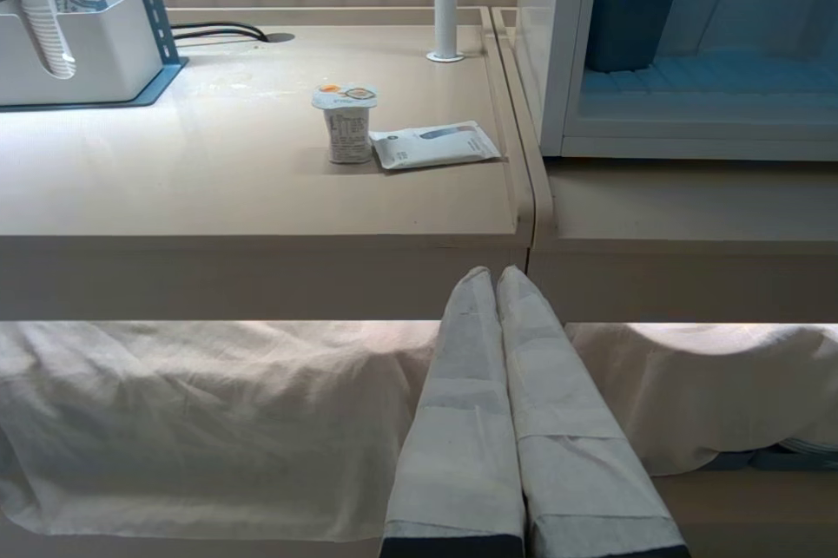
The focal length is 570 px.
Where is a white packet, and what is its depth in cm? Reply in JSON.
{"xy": [447, 144], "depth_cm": 59.0}
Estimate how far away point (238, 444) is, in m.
0.798
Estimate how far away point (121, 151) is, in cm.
59.9
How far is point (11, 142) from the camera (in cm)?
61.5
